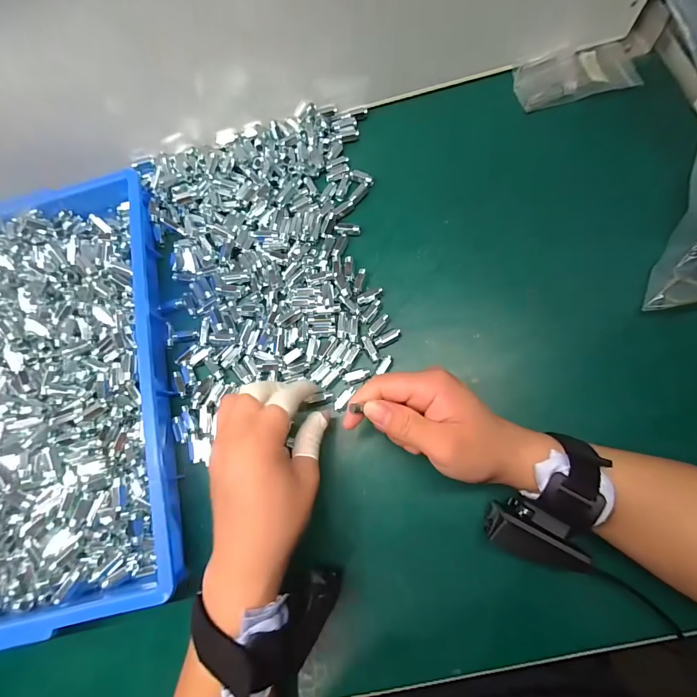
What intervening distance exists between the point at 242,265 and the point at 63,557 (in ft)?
1.010

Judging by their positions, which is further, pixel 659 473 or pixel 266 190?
pixel 266 190

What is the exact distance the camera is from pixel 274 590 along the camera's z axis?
0.232 meters

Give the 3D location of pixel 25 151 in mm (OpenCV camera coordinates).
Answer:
(-1147, -701, 1242)

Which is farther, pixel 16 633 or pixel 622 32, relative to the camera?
pixel 622 32

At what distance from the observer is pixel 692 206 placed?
1.041 feet

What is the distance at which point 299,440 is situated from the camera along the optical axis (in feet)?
0.932

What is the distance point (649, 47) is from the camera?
1.301 ft

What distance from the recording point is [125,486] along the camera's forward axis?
31.3 centimetres

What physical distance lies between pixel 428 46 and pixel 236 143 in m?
0.261

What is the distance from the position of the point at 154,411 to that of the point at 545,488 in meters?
0.322

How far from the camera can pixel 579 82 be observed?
1.274 ft

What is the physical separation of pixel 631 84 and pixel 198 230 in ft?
1.639

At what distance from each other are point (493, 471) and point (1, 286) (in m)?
0.502

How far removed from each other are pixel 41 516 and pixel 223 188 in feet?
1.210

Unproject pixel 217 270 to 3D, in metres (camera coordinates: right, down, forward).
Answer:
(-0.142, -0.085, 0.381)

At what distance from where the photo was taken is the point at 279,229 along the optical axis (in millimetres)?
376

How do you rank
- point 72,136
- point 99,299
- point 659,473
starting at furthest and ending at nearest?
point 72,136 → point 99,299 → point 659,473

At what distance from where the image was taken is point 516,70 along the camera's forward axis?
0.406m

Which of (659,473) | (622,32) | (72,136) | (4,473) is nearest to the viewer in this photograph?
(659,473)

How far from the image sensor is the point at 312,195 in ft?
1.297

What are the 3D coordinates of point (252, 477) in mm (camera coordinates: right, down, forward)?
(-64, 86, 234)

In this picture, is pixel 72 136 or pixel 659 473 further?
pixel 72 136
